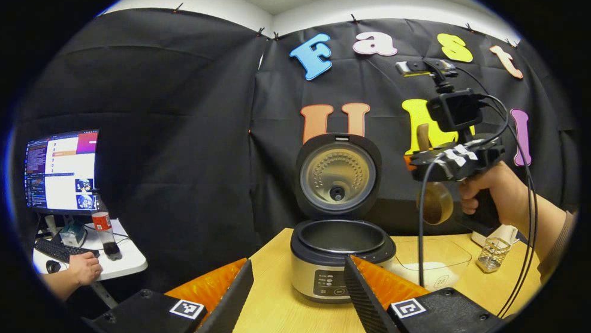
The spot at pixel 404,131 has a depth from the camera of 651 millimeters.
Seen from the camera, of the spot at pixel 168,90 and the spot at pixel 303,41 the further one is the spot at pixel 303,41.
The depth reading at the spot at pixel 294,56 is 911 millimeters.
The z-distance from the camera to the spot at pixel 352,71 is 763 millimeters.
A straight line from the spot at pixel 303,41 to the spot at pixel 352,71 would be 411 millimeters long.
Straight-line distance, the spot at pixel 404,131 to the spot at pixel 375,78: 302 millimeters.
